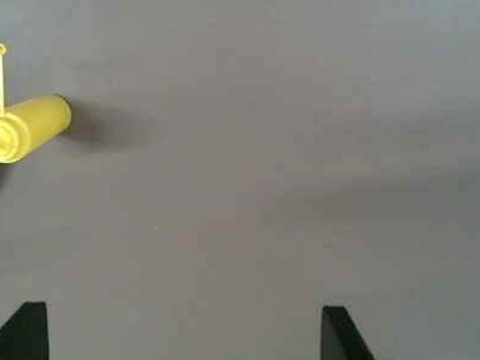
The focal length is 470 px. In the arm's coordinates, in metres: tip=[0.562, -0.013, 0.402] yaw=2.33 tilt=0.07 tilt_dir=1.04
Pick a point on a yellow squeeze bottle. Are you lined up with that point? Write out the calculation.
Yellow squeeze bottle: at (11, 132)
Going straight down, the gripper lands at: (201, 135)
Gap right in the picture: about -0.163 m
Gap up in the picture: about 0.030 m
Picture right, in the arm's axes = (cos(yaw), sin(yaw)) = (cos(2.33), sin(2.33)) = (-0.688, 0.725)
Picture up, in the arm's axes = (-sin(yaw), cos(yaw)) = (-0.725, -0.688)
Move = gap right * picture right + gap up * picture up = -0.163 * (-0.688, 0.725) + 0.030 * (-0.725, -0.688) = (0.090, -0.139) m
Goal = tip + move = (0.562, -0.013) + (0.090, -0.139) = (0.652, -0.152) m
Length of the move = sqrt(0.090^2 + (-0.139)^2) = 0.166 m
Lined up (within 0.02 m)? 0.166 >= 0.02, so no
